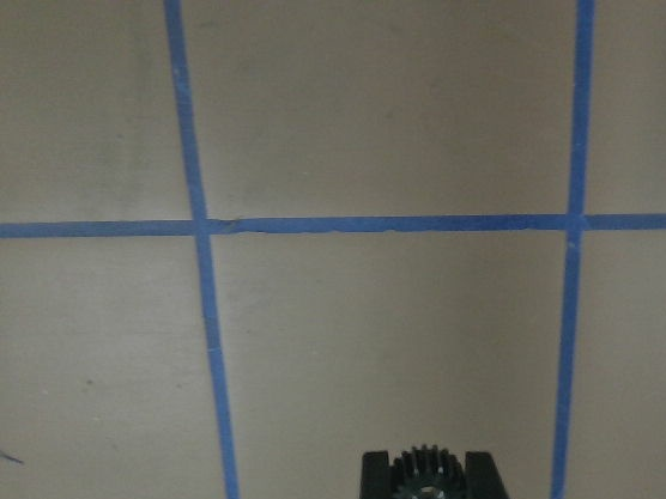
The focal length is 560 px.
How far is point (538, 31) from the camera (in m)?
0.32
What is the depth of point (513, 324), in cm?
37.0
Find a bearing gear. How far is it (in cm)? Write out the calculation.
Position in the image: (427, 475)
Opposite edges: (392, 489), (465, 487)
Size in the image = √((465 − 392)² + (489 − 487)²) = 73 px
True size ≈ 1.8 cm
Distance from the camera = focal length × true size / size in the image = 560 × 1.8 / 73 = 13.8 cm
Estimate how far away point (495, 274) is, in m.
0.36
